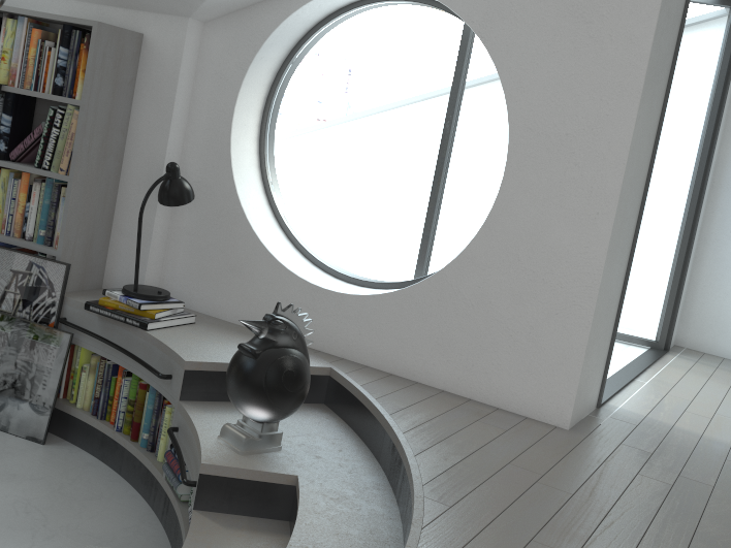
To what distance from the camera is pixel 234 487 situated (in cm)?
329

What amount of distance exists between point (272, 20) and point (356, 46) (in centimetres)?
3154

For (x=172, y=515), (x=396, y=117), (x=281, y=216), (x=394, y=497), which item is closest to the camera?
(x=394, y=497)

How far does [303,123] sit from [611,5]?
32081mm

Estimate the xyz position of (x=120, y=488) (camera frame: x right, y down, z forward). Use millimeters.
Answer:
(-1100, 960, 4153)

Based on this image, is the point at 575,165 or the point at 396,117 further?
the point at 396,117

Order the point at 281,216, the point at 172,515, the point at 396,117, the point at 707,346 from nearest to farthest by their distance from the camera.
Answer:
the point at 172,515 → the point at 281,216 → the point at 707,346 → the point at 396,117

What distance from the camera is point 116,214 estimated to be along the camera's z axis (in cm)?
482

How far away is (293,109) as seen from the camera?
35.1 metres

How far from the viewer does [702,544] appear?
2944 mm

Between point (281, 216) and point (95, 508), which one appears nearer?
point (95, 508)

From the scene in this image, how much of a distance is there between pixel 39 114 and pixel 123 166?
57 centimetres

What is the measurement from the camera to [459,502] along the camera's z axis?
2896mm

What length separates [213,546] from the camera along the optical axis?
3047 millimetres

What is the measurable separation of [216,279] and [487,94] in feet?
123

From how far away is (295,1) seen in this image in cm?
441

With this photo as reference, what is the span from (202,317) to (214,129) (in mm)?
964

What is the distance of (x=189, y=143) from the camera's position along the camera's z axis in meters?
4.74

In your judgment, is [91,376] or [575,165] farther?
[91,376]

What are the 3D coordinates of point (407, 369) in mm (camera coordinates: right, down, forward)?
(192, 440, 4246)

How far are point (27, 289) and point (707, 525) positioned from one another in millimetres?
3274

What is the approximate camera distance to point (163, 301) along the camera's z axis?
14.3 feet

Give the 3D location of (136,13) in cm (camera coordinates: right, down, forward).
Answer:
(-119, -135, 469)
